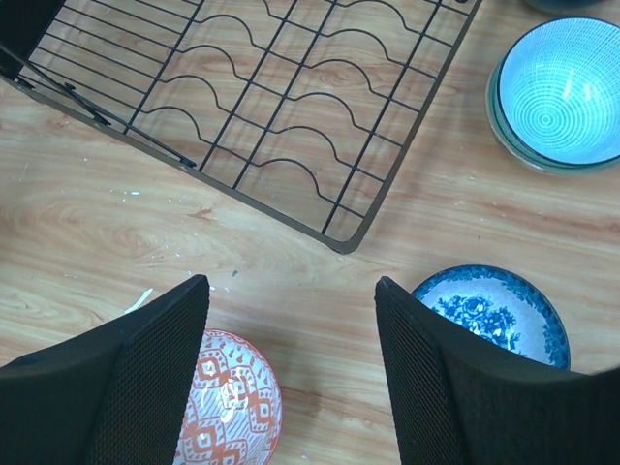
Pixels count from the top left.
Q: How much does the wrist need to advance for the fingertips to be even with the blue-and-white bowl at (577, 86), in millimetres?
A: 219 millimetres
Q: Relative to my gripper, is the blue-and-white bowl at (577, 86) on the left or the right?
A: Right
Q: If the gripper were to line up with the blue floral shallow bowl at (478, 294), would it shift left or right?
A: Right
Q: Where does the dish rack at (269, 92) sit, left or right, with respect to the gripper?
A: Left
Q: Suppose you drive the end effector forward by 40 millimetres. Would you still come up short of the blue floral shallow bowl at (478, 294)? Write 1 for yes and 0 for no.
A: 1
